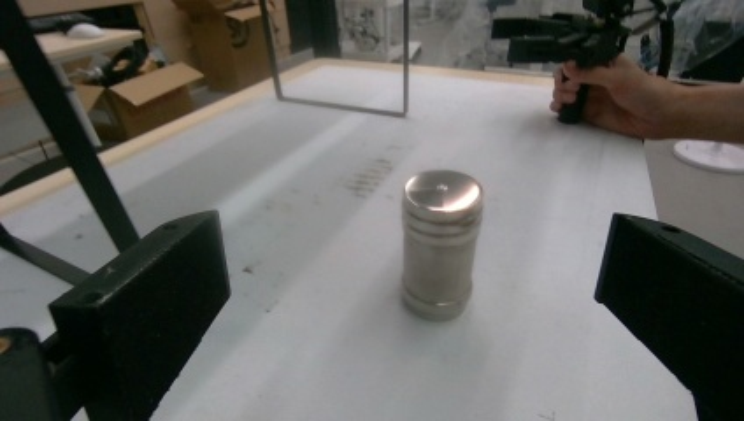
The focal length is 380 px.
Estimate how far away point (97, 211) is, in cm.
17.3
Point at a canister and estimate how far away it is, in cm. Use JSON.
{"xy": [441, 244], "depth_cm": 19.0}
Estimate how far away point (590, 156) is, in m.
0.39
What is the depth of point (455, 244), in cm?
19.1
